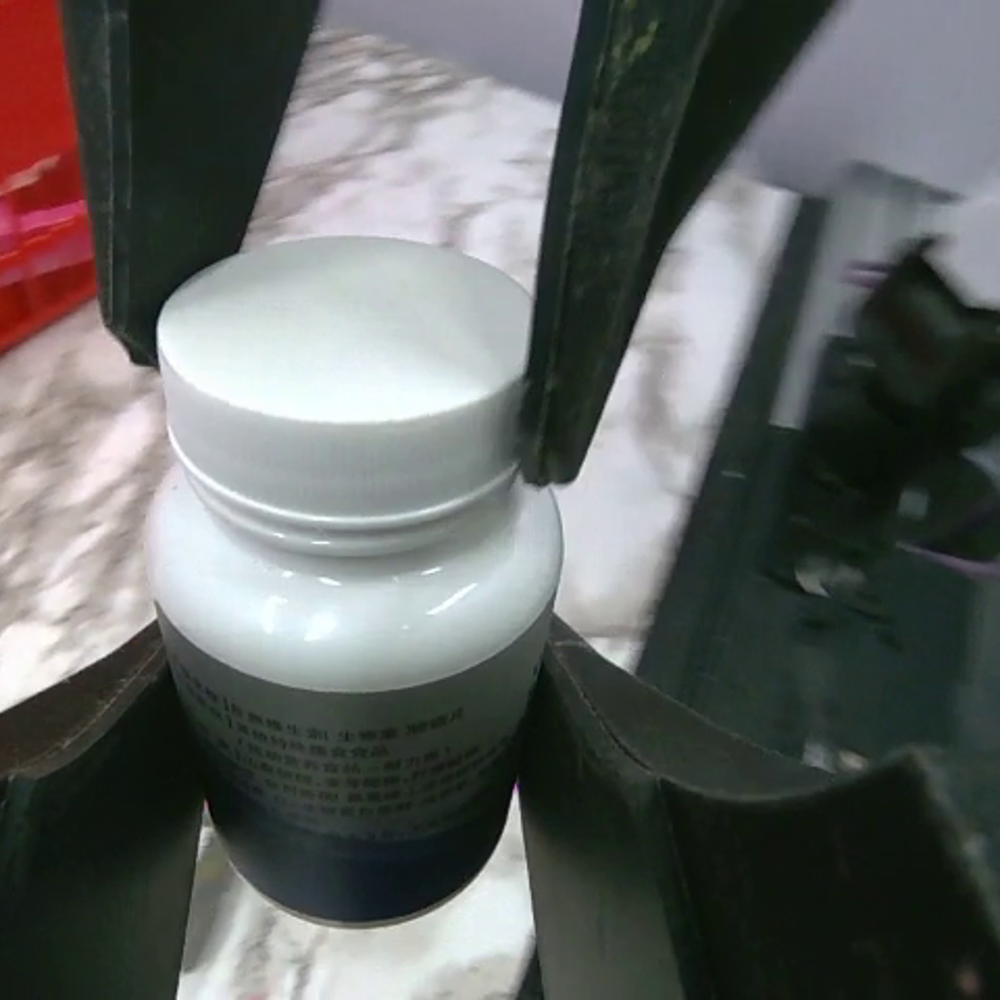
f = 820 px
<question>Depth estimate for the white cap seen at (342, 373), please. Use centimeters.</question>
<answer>Looks like 7.2 centimeters.</answer>
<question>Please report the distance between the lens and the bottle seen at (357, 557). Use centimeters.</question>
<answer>Estimated at 7.8 centimeters.</answer>
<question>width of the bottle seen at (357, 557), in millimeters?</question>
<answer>roughly 45 millimeters</answer>
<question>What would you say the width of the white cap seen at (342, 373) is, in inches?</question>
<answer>1.3 inches, roughly.</answer>
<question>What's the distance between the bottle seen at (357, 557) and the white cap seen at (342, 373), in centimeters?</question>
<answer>About 1.7 centimeters apart.</answer>
